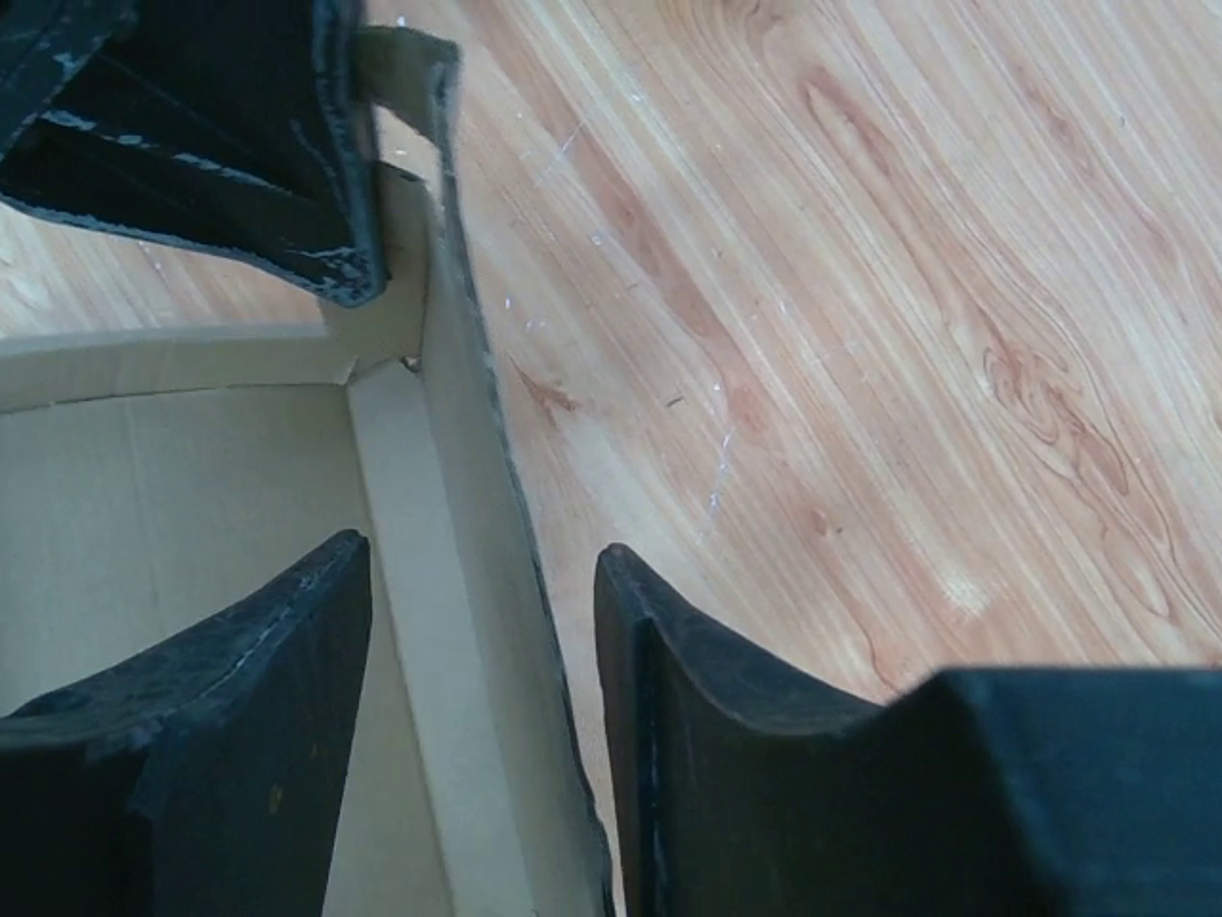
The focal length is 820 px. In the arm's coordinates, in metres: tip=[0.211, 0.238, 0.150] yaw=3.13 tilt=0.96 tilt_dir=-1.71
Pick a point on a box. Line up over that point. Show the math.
Box: at (113, 472)
Going straight down, the gripper lands at: (432, 536)
Gap right in the image ≈ -0.104 m
Gap up in the image ≈ 0.021 m
Image right, in the arm's axes = (cos(yaw), sin(yaw)) = (cos(3.13), sin(3.13)) = (-1.000, 0.012)
Image up, in the arm's axes = (-sin(yaw), cos(yaw)) = (-0.012, -1.000)
Move = gap right × image right + gap up × image up = -0.104 × (-1.000, 0.012) + 0.021 × (-0.012, -1.000) = (0.104, -0.022) m
Target = tip + move = (0.211, 0.238) + (0.104, -0.022) = (0.315, 0.216) m
Distance to move = √(0.104² + (-0.022)²) = 0.106 m
Lined up already (within 0.02 m)? 0.106 ≥ 0.02, so no
